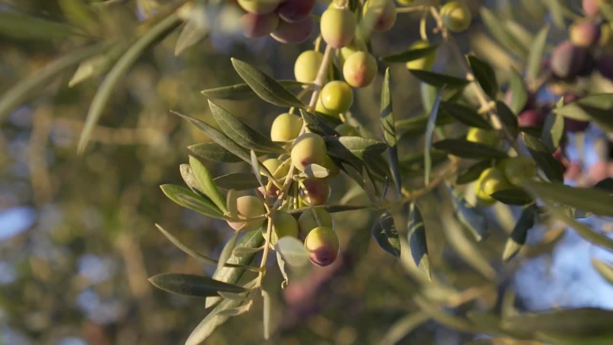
Operator: How long is the ripening olive seen at (293, 30) at its longest point?
Robot: 18 mm.
